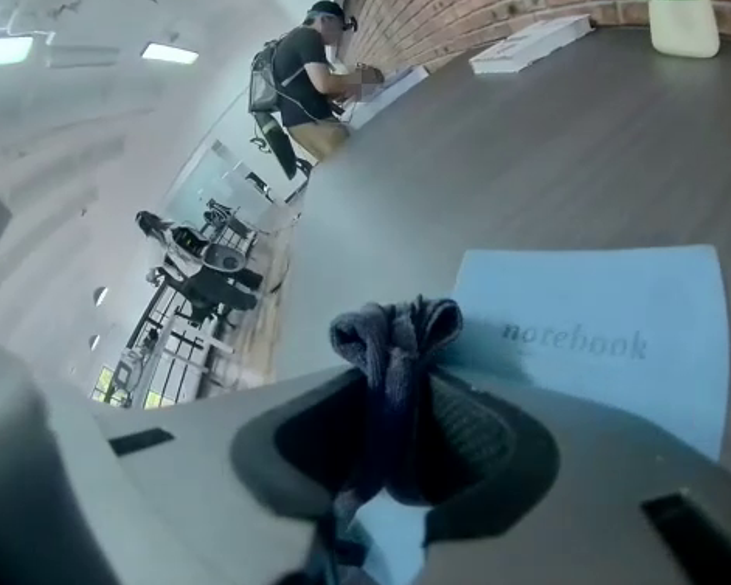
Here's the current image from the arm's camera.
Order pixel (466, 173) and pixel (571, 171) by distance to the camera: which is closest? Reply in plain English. The nearer one is pixel (571, 171).
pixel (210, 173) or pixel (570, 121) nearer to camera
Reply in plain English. Pixel (570, 121) is closest.
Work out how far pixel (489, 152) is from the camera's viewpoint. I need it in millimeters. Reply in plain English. About 205 mm.
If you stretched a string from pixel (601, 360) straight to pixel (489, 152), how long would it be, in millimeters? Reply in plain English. Just about 231 mm.
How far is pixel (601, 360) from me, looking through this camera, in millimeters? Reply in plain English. Its depth is about 75 mm.
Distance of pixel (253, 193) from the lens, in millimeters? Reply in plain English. Around 4447 mm.
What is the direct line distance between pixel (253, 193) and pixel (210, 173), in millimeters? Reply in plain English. I'd say 992 mm.
